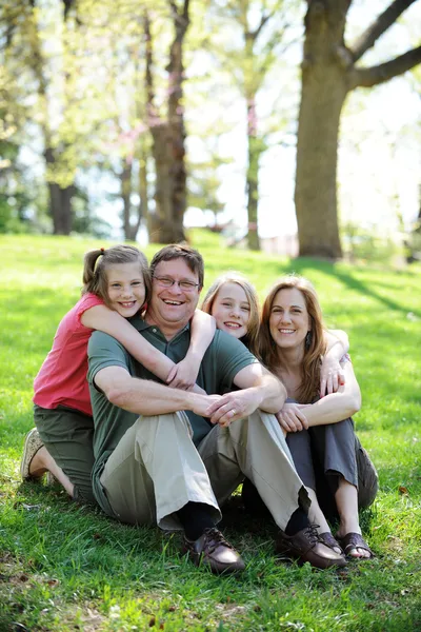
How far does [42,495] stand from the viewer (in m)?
4.35

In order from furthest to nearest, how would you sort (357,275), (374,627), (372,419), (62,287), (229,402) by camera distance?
(357,275) > (62,287) > (372,419) > (229,402) > (374,627)

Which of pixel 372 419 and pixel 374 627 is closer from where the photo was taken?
pixel 374 627

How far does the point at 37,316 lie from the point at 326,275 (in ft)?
17.8

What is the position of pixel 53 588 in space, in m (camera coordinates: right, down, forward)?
(-0.67, 1.15, 3.12)

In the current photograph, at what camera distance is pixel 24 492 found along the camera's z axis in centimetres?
441

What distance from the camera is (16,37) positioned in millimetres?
24141

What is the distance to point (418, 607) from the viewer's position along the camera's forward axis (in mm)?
3311

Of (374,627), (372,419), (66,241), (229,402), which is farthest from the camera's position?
(66,241)

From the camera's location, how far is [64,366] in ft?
14.0

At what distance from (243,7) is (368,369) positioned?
18505 millimetres

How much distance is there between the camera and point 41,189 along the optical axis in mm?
37781

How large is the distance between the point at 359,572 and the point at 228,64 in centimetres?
2189

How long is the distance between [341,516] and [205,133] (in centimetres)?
2188

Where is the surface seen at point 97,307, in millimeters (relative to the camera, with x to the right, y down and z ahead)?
(-624, -49, 4070)

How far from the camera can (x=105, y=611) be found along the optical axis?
302cm

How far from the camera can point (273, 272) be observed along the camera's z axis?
12609 millimetres

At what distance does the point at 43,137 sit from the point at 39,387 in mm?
26790

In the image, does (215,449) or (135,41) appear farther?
(135,41)

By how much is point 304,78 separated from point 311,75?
194mm

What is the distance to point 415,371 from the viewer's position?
26.9ft

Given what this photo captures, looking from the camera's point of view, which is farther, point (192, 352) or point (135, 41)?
point (135, 41)

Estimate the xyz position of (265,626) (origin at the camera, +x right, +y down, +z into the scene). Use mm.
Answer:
(226, 1266, 3012)
